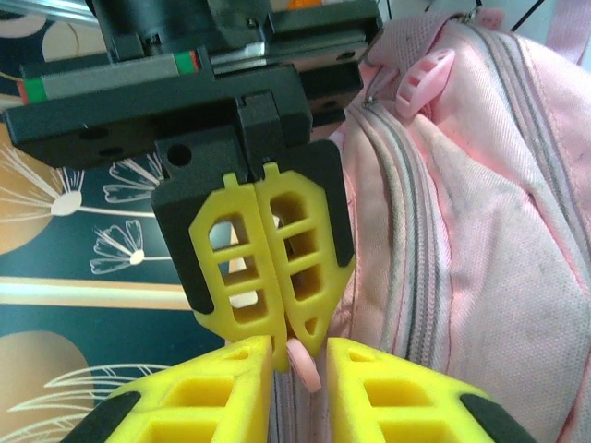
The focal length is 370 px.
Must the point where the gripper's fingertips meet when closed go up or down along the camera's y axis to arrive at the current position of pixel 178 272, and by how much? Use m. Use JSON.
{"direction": "up", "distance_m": 0.021}

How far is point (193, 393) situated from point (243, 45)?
0.09 metres

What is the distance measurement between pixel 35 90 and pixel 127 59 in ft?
0.07

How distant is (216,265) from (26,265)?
65.9cm

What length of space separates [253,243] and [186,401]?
4.4 cm

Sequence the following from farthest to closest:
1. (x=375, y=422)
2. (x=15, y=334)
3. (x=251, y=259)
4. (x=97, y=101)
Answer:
(x=15, y=334)
(x=251, y=259)
(x=97, y=101)
(x=375, y=422)

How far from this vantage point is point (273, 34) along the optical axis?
0.328 ft

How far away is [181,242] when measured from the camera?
0.10m

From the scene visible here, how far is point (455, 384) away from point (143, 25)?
11.3 centimetres

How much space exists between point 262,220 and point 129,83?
0.05 m

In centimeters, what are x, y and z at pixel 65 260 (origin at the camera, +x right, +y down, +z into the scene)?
(-39.2, 6.4, 62.1)

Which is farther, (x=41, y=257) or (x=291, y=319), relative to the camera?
(x=41, y=257)

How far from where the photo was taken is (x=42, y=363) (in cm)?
55.9

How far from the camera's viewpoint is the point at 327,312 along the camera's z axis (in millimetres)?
118

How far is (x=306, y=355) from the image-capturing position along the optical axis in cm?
11.3

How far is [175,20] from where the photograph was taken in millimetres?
95

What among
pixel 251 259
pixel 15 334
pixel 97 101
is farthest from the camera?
pixel 15 334

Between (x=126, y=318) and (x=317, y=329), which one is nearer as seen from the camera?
(x=317, y=329)

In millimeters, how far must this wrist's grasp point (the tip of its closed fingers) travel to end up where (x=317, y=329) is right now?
25

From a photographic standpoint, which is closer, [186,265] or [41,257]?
[186,265]

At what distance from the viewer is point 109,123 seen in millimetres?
83

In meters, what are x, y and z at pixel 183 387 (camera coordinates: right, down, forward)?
(-0.021, 0.031, 0.069)

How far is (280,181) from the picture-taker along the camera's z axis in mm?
98

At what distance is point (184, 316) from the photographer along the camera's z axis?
2.090 feet

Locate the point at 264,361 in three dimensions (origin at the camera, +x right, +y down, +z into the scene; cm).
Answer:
(-0.6, 3.0, 7.8)

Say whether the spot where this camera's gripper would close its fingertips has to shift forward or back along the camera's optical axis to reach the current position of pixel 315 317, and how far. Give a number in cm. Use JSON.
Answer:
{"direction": "forward", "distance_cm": 2.3}

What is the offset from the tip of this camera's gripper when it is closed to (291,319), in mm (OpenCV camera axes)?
(-2, -4, 19)
